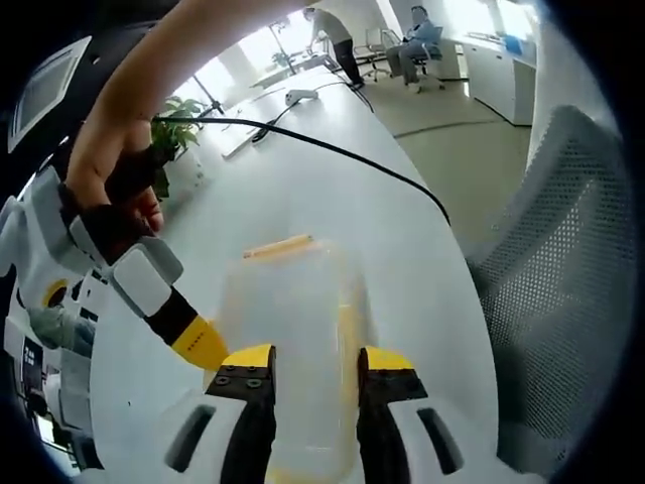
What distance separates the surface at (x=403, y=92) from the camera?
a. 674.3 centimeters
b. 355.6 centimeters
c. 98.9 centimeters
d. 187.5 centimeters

d

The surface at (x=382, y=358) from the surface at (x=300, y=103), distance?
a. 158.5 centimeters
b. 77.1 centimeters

b

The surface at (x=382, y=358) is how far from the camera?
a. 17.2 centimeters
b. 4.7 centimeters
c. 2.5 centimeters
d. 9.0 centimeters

d

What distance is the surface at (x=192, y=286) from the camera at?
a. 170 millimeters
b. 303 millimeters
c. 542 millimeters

b

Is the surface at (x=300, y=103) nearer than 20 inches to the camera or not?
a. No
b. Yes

a

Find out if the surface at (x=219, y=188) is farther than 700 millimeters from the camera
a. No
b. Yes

a

